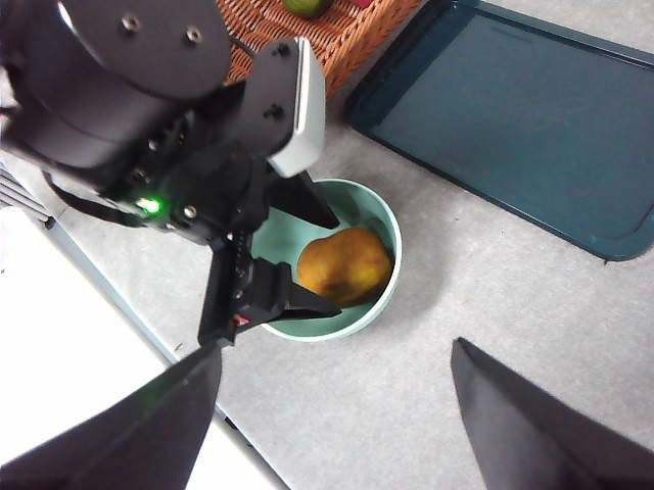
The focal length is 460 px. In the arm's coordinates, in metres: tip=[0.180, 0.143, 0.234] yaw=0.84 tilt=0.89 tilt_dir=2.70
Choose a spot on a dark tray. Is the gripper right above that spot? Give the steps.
Dark tray: pixel (531, 123)
Where the gripper would land: (441, 430)
Error right in the image ≈ 0.093 m
Error up in the image ≈ 0.222 m
Image right, in the arm's axes = (cos(yaw), sin(yaw)) = (cos(0.84), sin(0.84)) = (0.667, 0.745)
Image up, in the arm's axes = (-sin(yaw), cos(yaw)) = (-0.745, 0.667)
Move = error right · image right + error up · image up = 0.093 · (0.667, 0.745) + 0.222 · (-0.745, 0.667) = (-0.103, 0.217) m
New position = tip + move = (0.180, 0.143) + (-0.103, 0.217) = (0.077, 0.360) m
Length of the move = √((-0.103)² + 0.217²) = 0.240 m
Lined up (within 0.02 m)? 0.240 ≥ 0.02, so no
